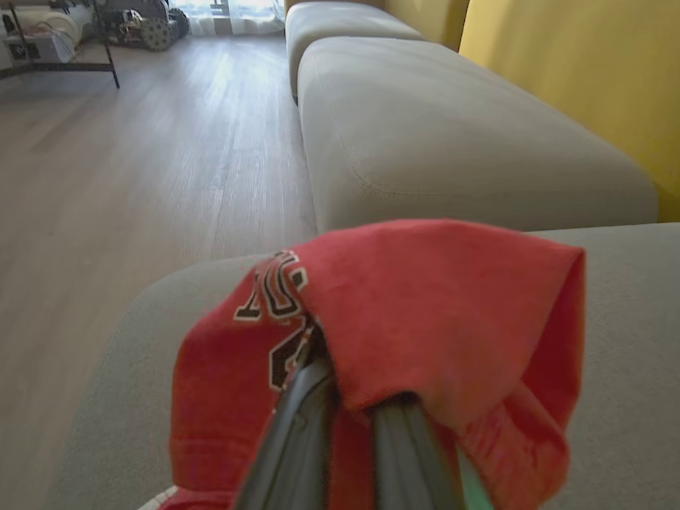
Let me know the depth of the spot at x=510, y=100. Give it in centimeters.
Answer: The depth is 79.3 centimeters.
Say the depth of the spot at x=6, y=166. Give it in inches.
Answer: Close to 47.4 inches.
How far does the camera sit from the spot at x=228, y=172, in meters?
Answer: Its depth is about 1.211 meters.
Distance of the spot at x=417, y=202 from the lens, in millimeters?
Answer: 507 millimeters, roughly.
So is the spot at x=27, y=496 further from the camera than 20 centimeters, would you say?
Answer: Yep
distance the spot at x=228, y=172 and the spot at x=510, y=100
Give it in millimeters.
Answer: Straight line: 859 millimeters.
